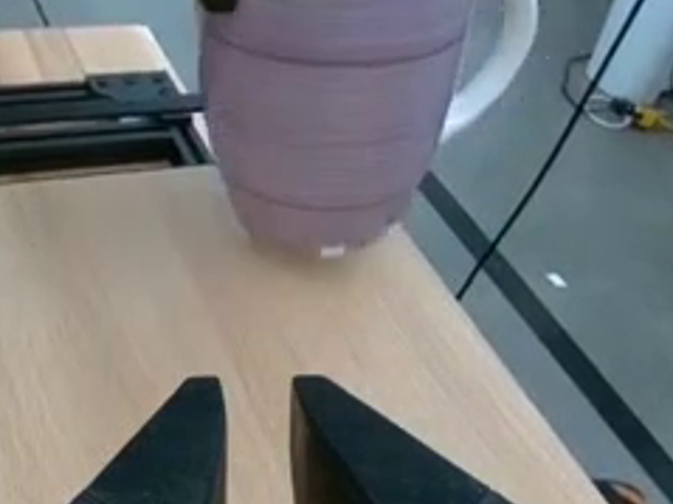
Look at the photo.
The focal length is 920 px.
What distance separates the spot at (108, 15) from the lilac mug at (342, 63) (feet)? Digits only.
7.7

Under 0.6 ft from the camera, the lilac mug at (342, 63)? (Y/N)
N

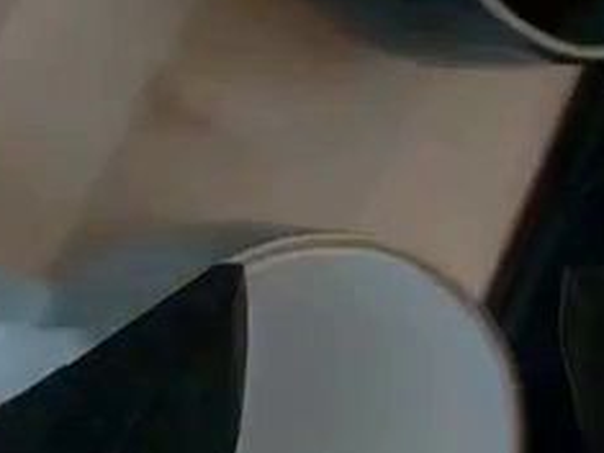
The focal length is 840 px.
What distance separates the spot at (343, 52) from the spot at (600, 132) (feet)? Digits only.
0.4

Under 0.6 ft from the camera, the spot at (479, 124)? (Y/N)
N

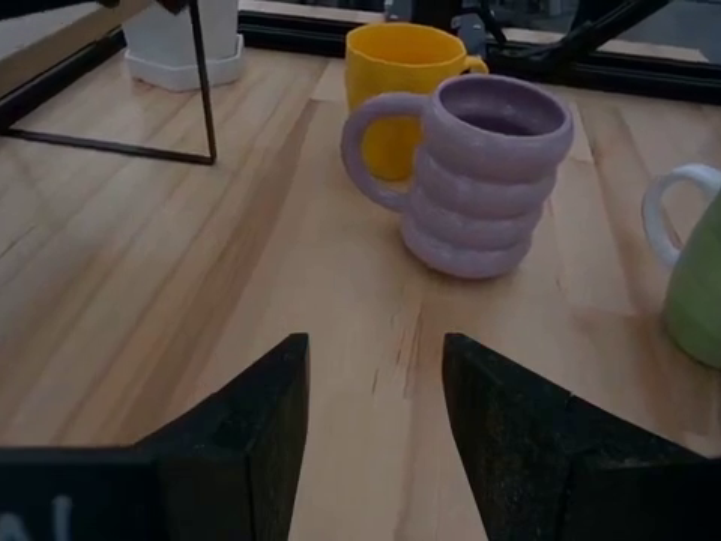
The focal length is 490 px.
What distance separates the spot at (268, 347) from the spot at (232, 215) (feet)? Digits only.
0.4

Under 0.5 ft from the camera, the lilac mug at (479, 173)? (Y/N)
N

